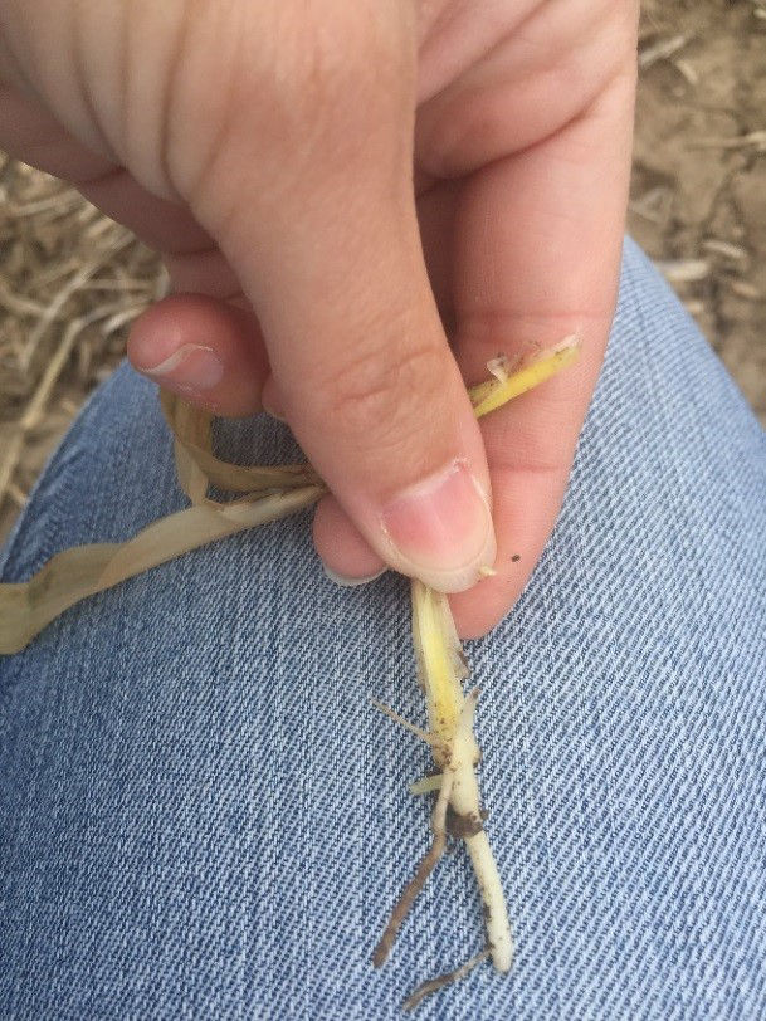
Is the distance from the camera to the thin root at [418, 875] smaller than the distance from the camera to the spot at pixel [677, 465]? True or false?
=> true
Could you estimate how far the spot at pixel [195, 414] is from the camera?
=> about 24.2 cm
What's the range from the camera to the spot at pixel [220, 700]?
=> about 22.2 cm
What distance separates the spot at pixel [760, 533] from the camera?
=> about 24.6 cm
